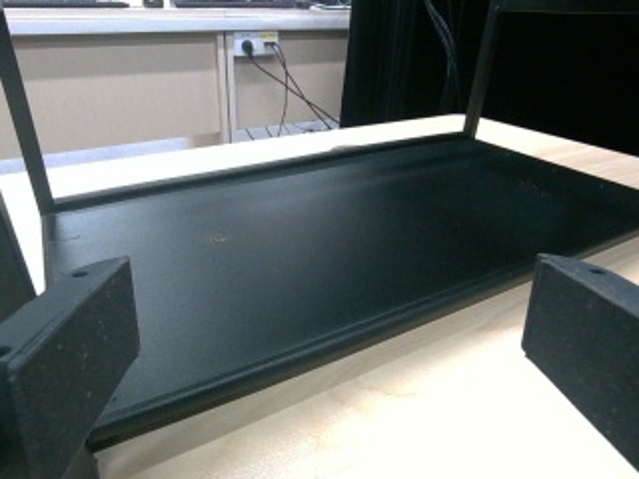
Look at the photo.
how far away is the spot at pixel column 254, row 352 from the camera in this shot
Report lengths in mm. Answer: It's roughly 150 millimetres from the lens.
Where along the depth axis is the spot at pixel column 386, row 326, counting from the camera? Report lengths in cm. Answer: Approximately 16.3 centimetres.
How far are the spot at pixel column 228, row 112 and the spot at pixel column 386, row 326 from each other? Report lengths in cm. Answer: My estimate is 142.3 centimetres.
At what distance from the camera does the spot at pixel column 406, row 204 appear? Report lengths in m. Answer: That's 0.268 metres.
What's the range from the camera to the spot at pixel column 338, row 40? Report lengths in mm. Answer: 1607 millimetres or so.
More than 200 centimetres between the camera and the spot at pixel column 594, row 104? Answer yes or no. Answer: No.
